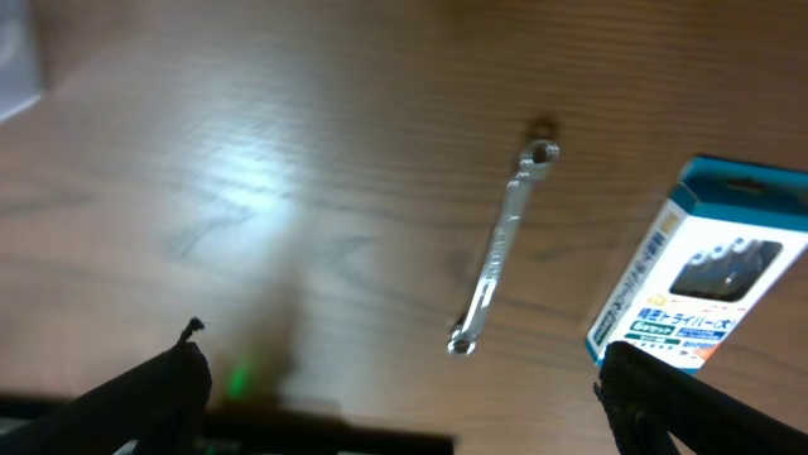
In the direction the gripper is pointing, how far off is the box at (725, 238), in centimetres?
12.9
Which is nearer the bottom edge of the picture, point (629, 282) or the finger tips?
the finger tips
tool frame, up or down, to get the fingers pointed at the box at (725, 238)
down
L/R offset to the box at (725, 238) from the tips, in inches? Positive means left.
-7.0
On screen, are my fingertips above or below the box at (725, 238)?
below
